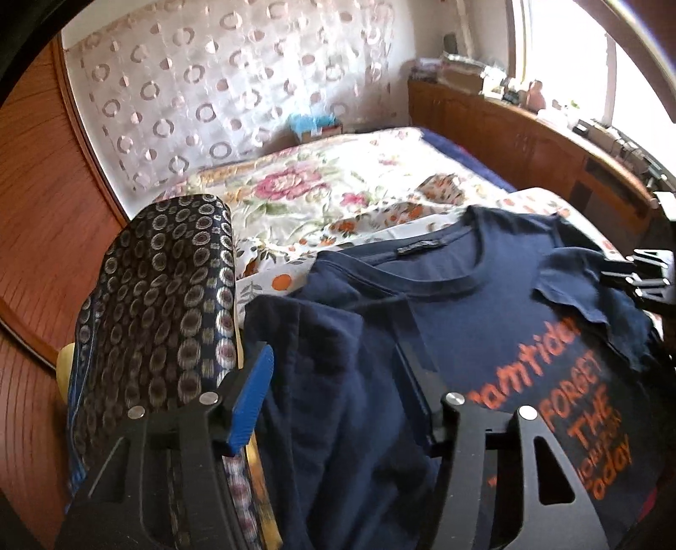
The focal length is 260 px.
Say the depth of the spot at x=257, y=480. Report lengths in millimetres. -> around 109 millimetres
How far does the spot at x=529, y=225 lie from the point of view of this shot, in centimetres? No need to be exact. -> around 25 centimetres
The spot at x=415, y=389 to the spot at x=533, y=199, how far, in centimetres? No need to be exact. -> around 39 centimetres
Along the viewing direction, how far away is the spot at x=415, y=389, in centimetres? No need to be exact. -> around 8 centimetres
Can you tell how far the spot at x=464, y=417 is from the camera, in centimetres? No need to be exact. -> around 6 centimetres
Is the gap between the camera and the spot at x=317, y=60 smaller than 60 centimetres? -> nope
